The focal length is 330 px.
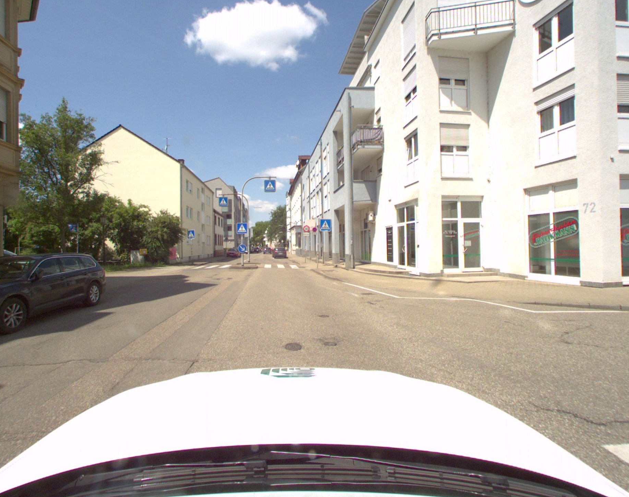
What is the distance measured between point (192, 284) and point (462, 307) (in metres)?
10.4

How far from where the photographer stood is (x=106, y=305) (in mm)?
8916

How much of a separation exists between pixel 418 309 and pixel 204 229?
3918cm

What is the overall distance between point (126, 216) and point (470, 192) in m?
25.6

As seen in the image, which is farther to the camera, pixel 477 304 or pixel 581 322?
pixel 477 304

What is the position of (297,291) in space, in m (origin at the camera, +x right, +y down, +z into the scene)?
(-0.66, 1.46, 11.48)

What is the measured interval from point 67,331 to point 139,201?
28.0 m

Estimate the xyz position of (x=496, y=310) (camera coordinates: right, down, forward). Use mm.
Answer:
(4078, 1393, 8056)

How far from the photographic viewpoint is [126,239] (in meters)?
26.4

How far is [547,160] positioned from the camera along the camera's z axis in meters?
12.4

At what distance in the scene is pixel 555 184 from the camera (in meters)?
12.1

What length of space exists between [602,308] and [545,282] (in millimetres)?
4023

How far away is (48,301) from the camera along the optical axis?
22.4 ft

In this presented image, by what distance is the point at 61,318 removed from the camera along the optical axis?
7.26m

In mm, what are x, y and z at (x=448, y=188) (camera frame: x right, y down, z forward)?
(5441, -2444, 14310)

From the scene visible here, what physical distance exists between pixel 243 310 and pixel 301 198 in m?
36.7

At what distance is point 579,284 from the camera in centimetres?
1136

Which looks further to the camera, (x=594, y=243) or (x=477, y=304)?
(x=594, y=243)

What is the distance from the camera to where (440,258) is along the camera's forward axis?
1425cm

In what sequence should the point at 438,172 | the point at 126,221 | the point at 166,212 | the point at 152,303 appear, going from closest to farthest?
the point at 152,303, the point at 438,172, the point at 126,221, the point at 166,212

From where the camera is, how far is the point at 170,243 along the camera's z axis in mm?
27541

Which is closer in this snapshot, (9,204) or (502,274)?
(9,204)

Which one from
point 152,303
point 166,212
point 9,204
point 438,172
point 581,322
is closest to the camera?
point 581,322
